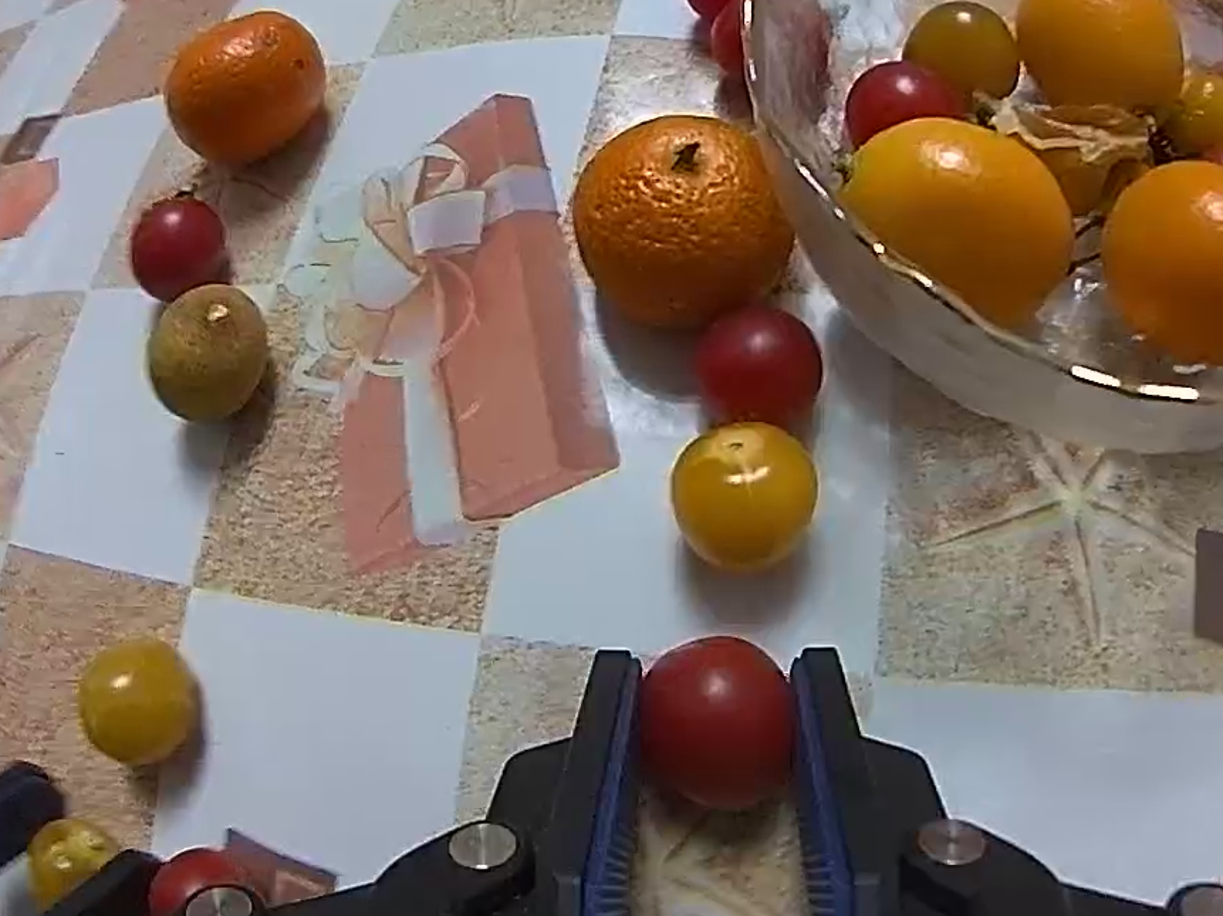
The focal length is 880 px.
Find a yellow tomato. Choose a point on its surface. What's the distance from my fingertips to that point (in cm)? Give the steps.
Where the fingertips would meet: pixel (717, 699), depth ≈ 12.9 cm
Yellow tomato: pixel (743, 486), depth ≈ 12.2 cm
Ahead = object depth - fingertip depth = 12.2 - 12.9 = -0.7 cm
Right of the fingertips ≈ 0.3 cm
Down from the fingertips ≈ -3.3 cm
Distance = √(ahead² + right² + down²) = √((-0.7)² + 0.3² + (-3.3)²) = 3.4 cm
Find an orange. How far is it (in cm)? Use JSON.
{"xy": [1200, 249], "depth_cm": 11.4}
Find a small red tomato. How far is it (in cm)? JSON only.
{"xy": [712, 705], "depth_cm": 11.0}
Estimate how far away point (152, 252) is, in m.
0.15
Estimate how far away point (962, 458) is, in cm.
14.0
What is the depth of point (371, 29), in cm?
19.4
